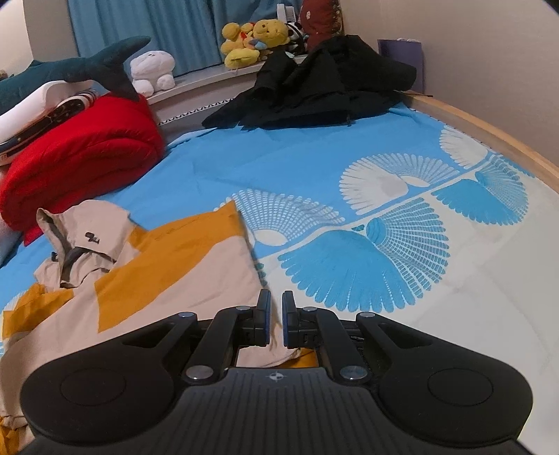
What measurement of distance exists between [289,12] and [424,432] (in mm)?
1840

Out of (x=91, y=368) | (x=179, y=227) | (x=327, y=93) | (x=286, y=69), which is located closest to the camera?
(x=91, y=368)

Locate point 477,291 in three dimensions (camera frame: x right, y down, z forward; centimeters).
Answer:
(26.0, 7.3, 26.5)

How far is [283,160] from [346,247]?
11.50 inches

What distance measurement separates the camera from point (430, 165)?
47.9cm

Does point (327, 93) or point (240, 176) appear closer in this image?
point (240, 176)

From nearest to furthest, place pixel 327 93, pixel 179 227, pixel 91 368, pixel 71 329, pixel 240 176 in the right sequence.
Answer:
1. pixel 91 368
2. pixel 71 329
3. pixel 179 227
4. pixel 240 176
5. pixel 327 93

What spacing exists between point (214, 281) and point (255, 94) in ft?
2.484

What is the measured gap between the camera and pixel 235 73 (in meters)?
0.995

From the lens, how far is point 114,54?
0.526 metres

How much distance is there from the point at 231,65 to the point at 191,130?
0.433 metres

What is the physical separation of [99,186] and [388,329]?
777mm

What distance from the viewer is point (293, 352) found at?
9.52 inches

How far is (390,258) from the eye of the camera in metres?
0.333

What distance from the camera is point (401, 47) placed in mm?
860

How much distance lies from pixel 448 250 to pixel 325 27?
1216 millimetres

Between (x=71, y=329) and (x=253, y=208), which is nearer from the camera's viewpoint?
(x=71, y=329)

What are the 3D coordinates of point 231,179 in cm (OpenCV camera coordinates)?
(-10.2, -12.1, 54.9)

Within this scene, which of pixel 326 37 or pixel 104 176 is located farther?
pixel 326 37

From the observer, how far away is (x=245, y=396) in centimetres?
4.9

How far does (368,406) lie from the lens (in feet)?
0.146

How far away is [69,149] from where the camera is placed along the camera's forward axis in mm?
485

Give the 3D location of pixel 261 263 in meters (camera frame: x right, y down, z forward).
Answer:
(-0.023, 0.039, 0.369)
